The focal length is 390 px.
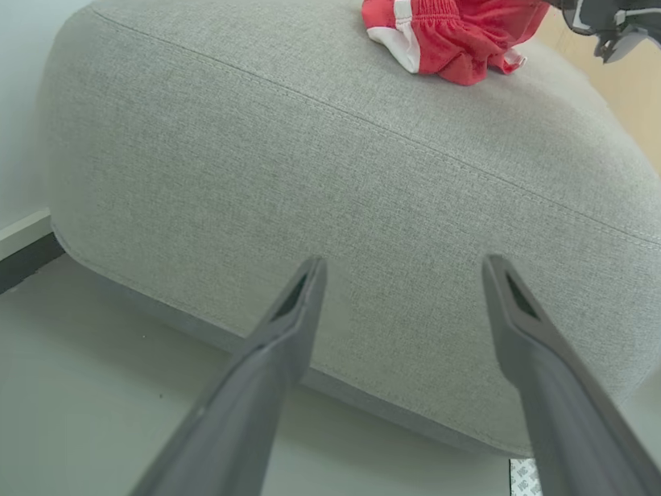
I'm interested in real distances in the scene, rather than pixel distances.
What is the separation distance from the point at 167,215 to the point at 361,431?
11.11 inches

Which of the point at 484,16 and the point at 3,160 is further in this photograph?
the point at 3,160

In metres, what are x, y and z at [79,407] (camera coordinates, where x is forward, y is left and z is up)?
(0.379, 0.222, -0.143)

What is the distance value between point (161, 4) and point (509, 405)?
394mm

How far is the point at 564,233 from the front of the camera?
23.5 centimetres

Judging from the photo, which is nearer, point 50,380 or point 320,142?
point 320,142

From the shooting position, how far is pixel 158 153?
293 millimetres

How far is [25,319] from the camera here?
439mm

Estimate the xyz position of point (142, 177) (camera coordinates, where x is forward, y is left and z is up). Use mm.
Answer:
(304, 131, 50)

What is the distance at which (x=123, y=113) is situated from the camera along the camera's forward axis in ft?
0.963

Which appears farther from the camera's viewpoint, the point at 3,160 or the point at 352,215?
the point at 3,160

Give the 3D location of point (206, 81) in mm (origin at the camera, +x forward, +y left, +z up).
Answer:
(277, 80, 109)

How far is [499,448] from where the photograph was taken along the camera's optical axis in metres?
0.299

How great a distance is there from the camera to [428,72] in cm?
28.6

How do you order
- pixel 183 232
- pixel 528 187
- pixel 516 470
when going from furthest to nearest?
pixel 516 470 > pixel 183 232 > pixel 528 187

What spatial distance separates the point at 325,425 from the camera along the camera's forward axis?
40.7cm

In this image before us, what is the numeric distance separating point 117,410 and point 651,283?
45.4cm

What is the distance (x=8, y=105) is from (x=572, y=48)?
52.75 inches

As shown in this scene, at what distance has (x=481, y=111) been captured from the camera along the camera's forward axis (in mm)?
275

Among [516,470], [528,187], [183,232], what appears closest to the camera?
[528,187]

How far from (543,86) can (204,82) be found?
288mm

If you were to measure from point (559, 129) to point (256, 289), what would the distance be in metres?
0.264

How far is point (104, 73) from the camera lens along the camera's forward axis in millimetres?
294
